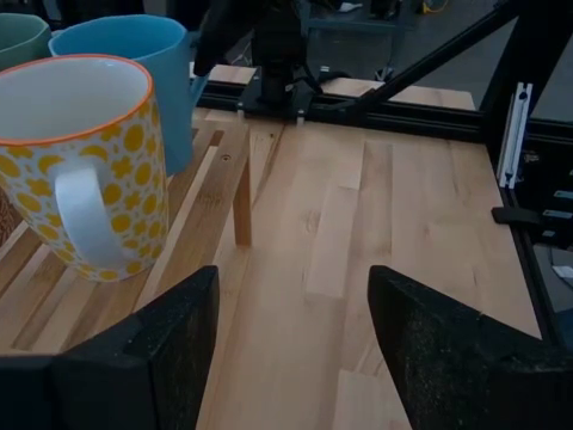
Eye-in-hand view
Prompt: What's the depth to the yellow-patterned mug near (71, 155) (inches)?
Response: 5.8 inches

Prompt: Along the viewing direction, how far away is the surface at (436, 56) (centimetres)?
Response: 57.0 centimetres

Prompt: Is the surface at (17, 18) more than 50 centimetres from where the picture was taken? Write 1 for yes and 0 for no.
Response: 0

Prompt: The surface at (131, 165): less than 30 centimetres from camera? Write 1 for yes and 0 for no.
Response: 1

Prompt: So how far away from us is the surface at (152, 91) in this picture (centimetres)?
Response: 16.8 centimetres

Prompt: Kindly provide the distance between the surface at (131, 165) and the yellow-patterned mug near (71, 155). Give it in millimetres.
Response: 26 millimetres

